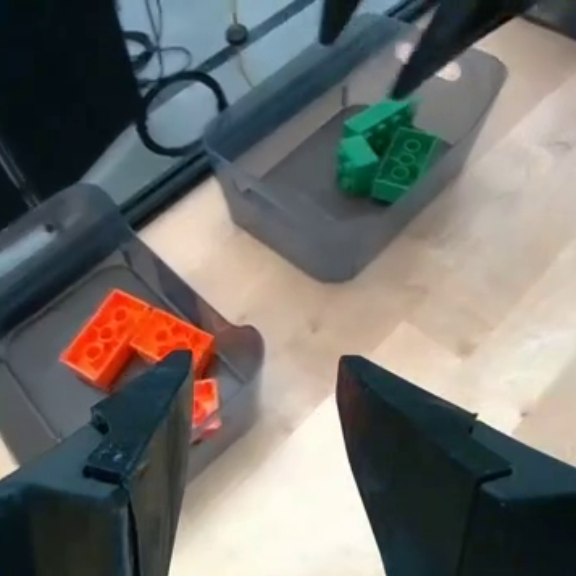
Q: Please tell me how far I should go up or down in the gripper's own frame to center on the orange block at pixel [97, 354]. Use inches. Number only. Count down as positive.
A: 4.0
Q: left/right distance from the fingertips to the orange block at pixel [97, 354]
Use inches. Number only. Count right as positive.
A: -3.6
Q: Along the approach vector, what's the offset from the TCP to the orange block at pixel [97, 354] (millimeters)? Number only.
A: 219
